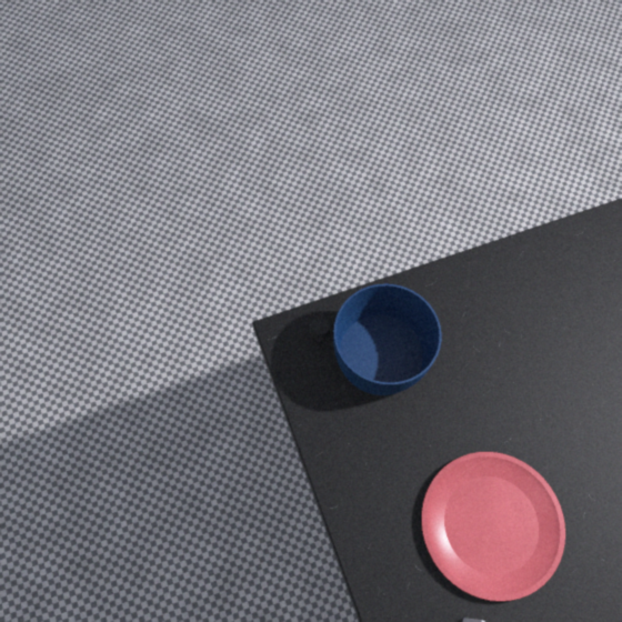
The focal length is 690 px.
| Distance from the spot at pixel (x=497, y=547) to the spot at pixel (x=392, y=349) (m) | 0.219 meters |
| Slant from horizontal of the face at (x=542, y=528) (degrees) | 16 deg |
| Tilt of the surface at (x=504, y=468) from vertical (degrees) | 68 deg |
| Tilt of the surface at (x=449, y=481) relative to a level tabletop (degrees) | 22 deg |
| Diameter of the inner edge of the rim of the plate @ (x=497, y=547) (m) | 0.127 meters |
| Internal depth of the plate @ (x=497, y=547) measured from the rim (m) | 0.008 meters |
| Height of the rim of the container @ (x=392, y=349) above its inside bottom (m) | 0.062 meters |
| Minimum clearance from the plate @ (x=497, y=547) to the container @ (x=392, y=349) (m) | 0.083 meters |
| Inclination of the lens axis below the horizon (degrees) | 67 deg |
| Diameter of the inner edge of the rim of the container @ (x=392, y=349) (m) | 0.101 meters |
